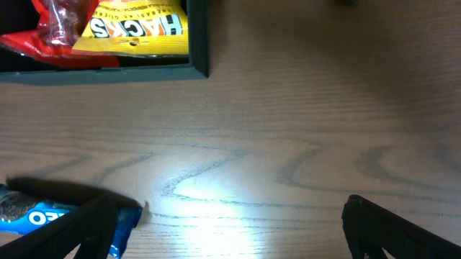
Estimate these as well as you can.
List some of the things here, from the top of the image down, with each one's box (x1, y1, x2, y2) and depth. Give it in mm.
yellow snack bag: [72, 0, 189, 56], 215 mm
black box: [0, 0, 209, 86], 238 mm
red snack bag: [0, 0, 120, 68], 221 mm
blue Oreo snack package: [0, 184, 142, 258], 251 mm

